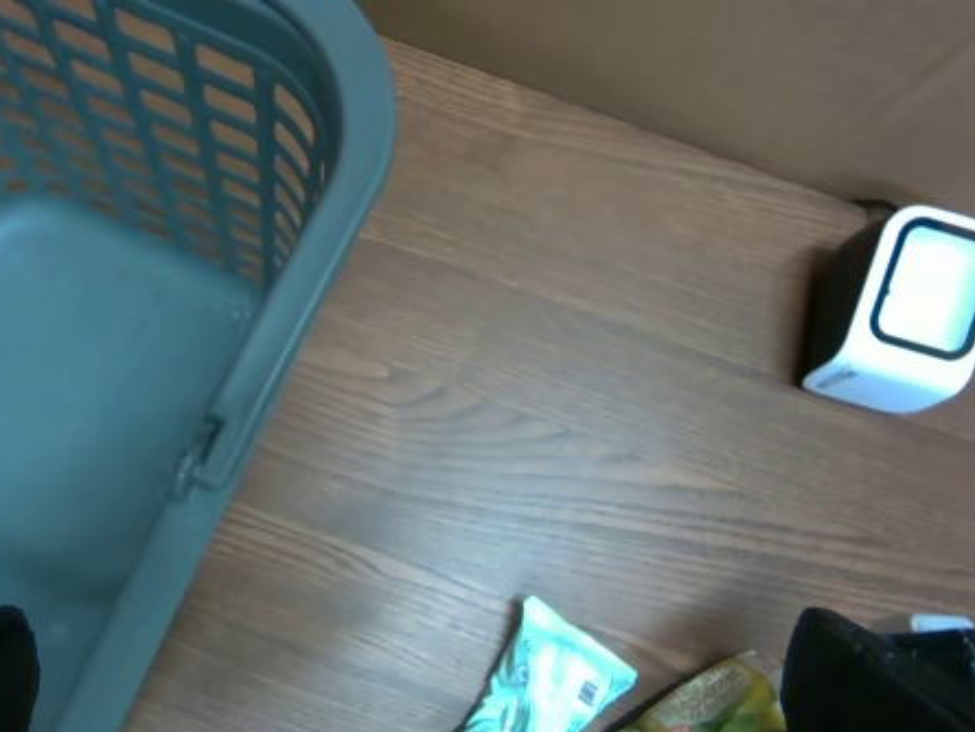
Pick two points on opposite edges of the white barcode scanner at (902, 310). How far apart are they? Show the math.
Physical span ~ 14.1 cm
Endpoints: (870, 408), (936, 208)
Span in pixels = sqrt((936 - 870)**2 + (408 - 208)**2) = 211 px
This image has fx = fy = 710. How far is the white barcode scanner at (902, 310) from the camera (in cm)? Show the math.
Distance = focal length * physical span / span in pixels = 710 * 14.1 / 211 = 47.4 cm
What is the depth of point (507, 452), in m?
0.498
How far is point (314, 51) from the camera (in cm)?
23.7
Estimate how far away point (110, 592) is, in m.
0.447
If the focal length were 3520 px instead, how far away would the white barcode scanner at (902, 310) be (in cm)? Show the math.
Distance = focal length * physical span / span in pixels = 3520 * 14.1 / 211 = 235.2 cm
